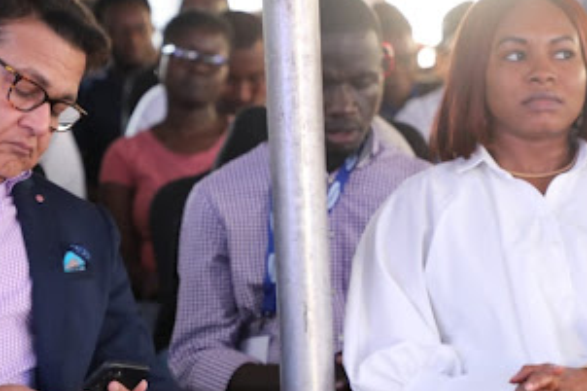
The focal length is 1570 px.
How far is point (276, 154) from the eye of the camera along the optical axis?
2372 millimetres

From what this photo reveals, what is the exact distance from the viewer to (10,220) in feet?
9.14

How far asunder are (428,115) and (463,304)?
275 cm

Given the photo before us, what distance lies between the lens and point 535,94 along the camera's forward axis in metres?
3.00

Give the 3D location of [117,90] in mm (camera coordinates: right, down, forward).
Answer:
(-708, -422, 6313)

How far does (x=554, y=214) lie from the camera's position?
2953 millimetres

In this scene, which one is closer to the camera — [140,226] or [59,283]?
[59,283]

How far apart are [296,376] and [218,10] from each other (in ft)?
11.7

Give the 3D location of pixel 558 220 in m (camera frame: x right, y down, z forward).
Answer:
(0.50, 0.05, 2.95)

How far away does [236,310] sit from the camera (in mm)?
3390

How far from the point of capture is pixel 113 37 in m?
6.43

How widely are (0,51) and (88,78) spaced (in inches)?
142

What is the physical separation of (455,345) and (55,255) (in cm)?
76

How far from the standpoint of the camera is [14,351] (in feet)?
8.93

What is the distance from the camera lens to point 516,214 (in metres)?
2.95

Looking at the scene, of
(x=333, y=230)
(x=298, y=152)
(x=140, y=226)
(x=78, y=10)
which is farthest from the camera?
(x=140, y=226)

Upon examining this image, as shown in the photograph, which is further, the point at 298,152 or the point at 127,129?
the point at 127,129

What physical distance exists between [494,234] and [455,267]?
0.09m

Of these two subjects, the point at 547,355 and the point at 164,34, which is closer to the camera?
the point at 547,355

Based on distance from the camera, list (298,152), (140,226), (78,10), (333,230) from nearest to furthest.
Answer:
(298,152) → (78,10) → (333,230) → (140,226)

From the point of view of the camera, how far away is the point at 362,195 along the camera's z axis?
3.50 meters

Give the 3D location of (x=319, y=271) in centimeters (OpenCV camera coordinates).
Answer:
(4, 12, 239)

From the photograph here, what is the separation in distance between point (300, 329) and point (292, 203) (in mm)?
193
